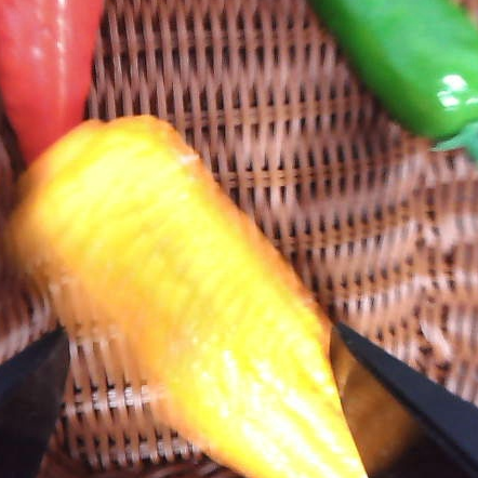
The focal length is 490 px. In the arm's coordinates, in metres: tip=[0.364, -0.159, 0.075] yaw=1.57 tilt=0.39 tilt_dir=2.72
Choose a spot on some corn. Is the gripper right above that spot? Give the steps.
Corn: at (184, 307)
Spot straight below the gripper: (205, 339)
Error right in the picture ~ -0.005 m
Error up in the picture ~ 0.008 m
Picture right, in the arm's axes = (cos(yaw), sin(yaw)) = (cos(1.57), sin(1.57)) = (0.001, 1.000)
Picture up, in the arm's axes = (-sin(yaw), cos(yaw)) = (-1.000, 0.001)
Move = error right * picture right + error up * picture up = -0.005 * (0.001, 1.000) + 0.008 * (-1.000, 0.001) = (-0.008, -0.005) m
Target = tip + move = (0.364, -0.159) + (-0.008, -0.005) = (0.356, -0.164) m
Distance to move = sqrt((-0.008)**2 + (-0.005)**2) = 0.009 m
Lined up (within 0.02 m)? 0.009 < 0.02, so yes
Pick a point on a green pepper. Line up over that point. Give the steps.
Green pepper: at (405, 49)
Spot straight below the gripper: (205, 339)
Error right in the picture ~ 0.061 m
Error up in the picture ~ 0.079 m
Picture right, in the arm's axes = (cos(yaw), sin(yaw)) = (cos(1.57), sin(1.57)) = (0.001, 1.000)
Picture up, in the arm's axes = (-sin(yaw), cos(yaw)) = (-1.000, 0.001)
Move = error right * picture right + error up * picture up = 0.061 * (0.001, 1.000) + 0.079 * (-1.000, 0.001) = (-0.079, 0.061) m
Target = tip + move = (0.364, -0.159) + (-0.079, 0.061) = (0.285, -0.098) m
Distance to move = sqrt((-0.079)**2 + 0.061**2) = 0.100 m
Lined up already (within 0.02 m)? 0.100 >= 0.02, so no
